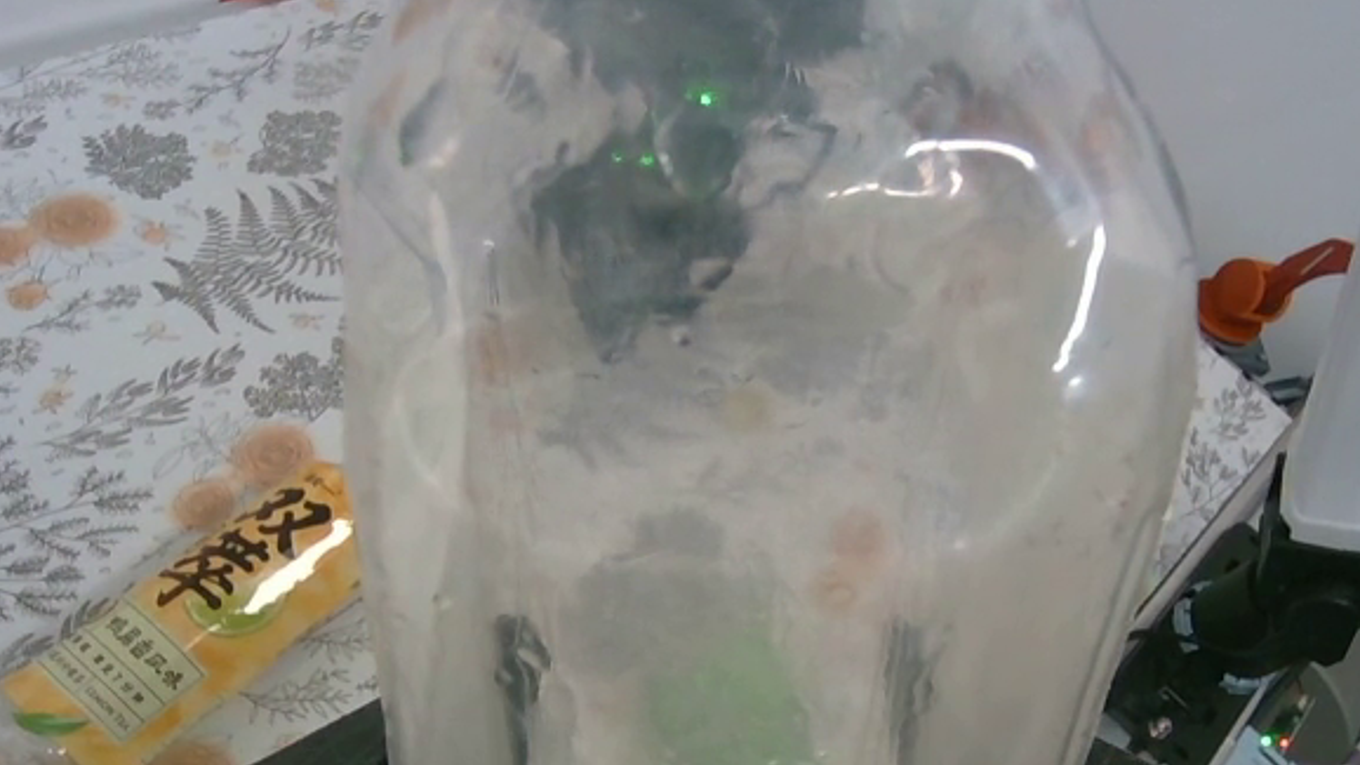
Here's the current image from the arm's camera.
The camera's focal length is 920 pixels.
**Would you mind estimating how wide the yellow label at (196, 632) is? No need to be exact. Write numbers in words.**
six centimetres

